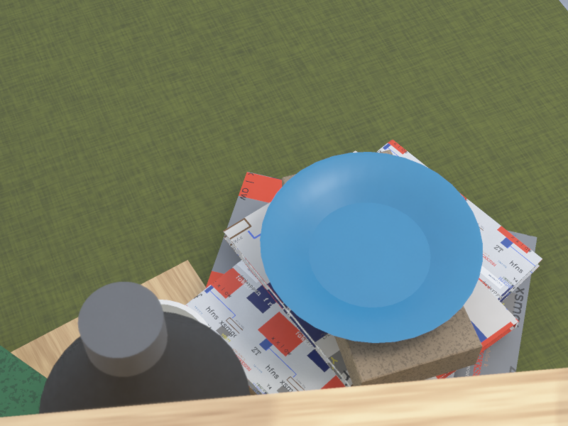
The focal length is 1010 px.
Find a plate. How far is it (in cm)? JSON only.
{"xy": [371, 247], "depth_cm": 65.3}
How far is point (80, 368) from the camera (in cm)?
38.0
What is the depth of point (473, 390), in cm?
29.7
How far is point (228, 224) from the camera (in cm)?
72.3
